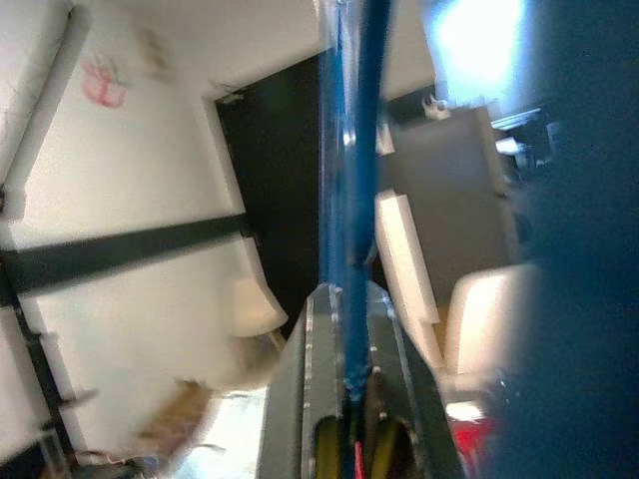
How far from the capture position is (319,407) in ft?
0.22

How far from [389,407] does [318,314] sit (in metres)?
0.03

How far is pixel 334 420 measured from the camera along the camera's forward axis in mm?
66

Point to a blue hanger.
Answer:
(351,200)

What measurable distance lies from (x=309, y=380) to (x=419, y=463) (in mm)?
22

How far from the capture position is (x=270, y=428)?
0.07 metres

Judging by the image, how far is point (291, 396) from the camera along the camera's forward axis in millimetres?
71

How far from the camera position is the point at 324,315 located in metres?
0.09

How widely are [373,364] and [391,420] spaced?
0.01m

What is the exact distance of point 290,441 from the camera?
65mm

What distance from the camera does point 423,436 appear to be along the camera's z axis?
0.209 feet

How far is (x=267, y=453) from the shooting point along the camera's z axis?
0.07m

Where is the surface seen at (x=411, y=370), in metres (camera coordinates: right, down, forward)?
(0.016, 0.023, 0.073)

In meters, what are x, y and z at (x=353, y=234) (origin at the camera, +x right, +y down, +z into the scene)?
(0.005, -0.002, 0.069)
